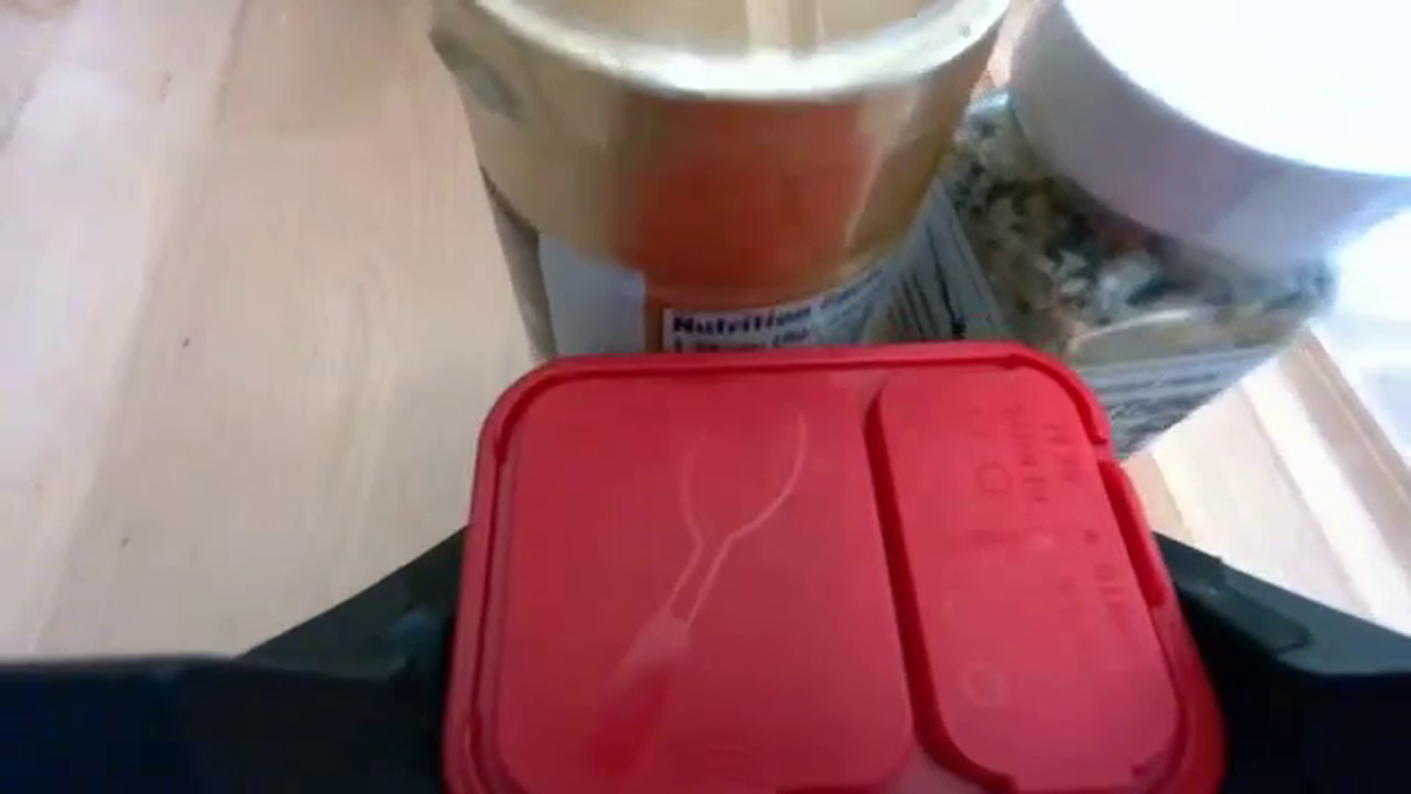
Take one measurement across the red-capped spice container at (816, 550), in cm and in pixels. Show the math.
Real size ≈ 6.4 cm
Edges: (464, 567), (1165, 567)
Size in the image = 1165 − 464 = 701 px
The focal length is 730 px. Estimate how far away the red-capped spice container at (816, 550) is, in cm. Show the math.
Depth = focal length × real size ÷ size in the image = 730 × 6.4 ÷ 701 = 6.7 cm
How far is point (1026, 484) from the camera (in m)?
0.069
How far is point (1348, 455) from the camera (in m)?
0.176
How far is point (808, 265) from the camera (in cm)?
7.3
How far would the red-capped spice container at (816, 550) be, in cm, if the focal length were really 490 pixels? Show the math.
Depth = focal length × real size ÷ size in the image = 490 × 6.4 ÷ 701 = 4.5 cm
